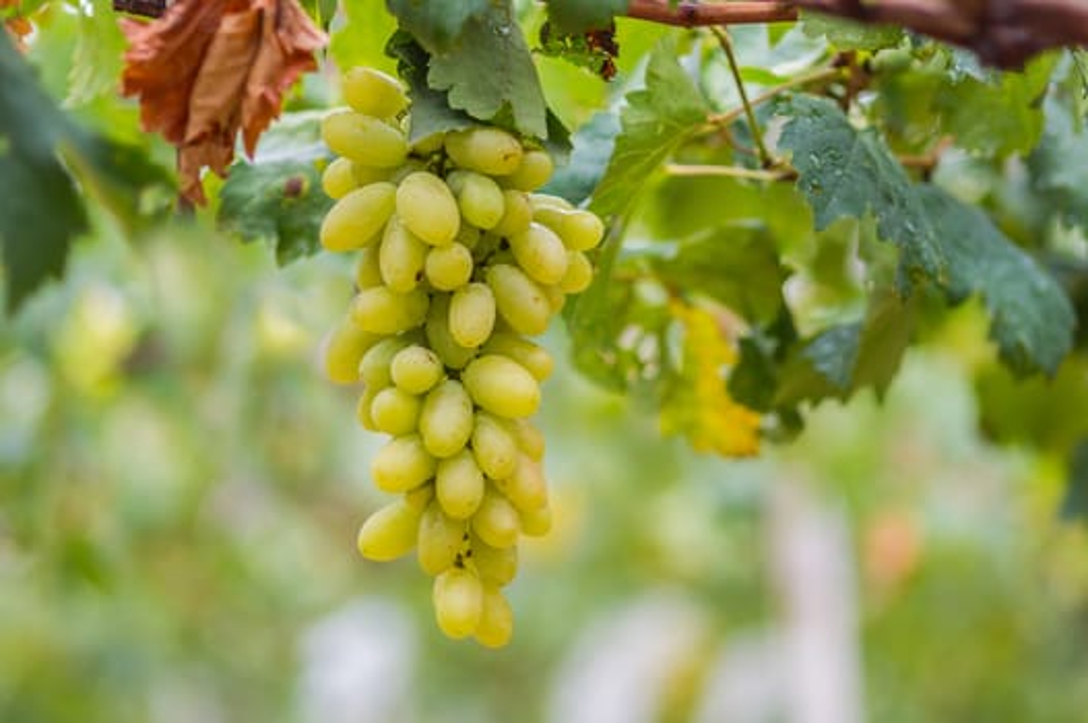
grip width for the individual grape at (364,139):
1.4 centimeters
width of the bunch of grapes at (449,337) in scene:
7.7 centimeters
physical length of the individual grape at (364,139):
2.6 centimeters
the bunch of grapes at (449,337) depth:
69.2 centimeters
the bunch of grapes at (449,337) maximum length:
16.5 centimeters
